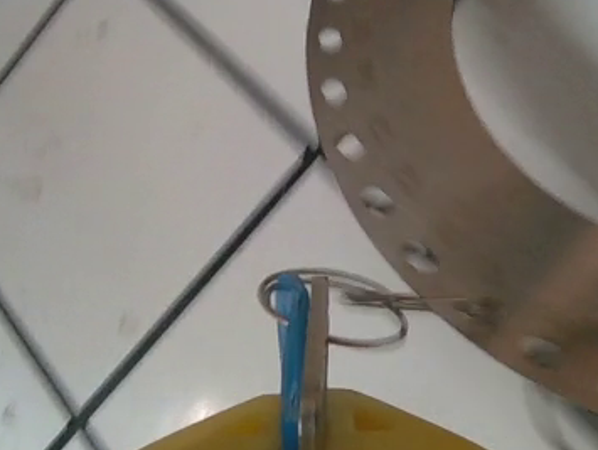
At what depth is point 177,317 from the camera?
17.8cm

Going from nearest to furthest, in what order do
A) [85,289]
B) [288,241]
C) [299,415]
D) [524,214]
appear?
1. [299,415]
2. [524,214]
3. [288,241]
4. [85,289]

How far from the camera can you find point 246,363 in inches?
6.64

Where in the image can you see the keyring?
[342,304]

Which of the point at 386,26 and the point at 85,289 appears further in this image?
the point at 85,289

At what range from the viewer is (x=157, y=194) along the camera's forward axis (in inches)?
7.23

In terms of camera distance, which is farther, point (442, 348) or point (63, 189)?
point (63, 189)

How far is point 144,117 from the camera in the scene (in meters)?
0.188

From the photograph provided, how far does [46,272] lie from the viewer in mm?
196

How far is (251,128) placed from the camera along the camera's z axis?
0.174m

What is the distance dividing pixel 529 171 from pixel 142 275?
10.4 cm

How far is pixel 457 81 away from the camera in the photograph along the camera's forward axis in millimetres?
153

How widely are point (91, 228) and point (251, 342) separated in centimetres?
6.0

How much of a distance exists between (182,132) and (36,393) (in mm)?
86

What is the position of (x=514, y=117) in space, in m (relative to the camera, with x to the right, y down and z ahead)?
(0.049, -0.024, 0.149)

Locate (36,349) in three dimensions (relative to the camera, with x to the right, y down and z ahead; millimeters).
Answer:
(-77, 36, 194)

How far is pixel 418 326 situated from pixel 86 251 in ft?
0.318

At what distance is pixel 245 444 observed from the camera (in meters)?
0.076
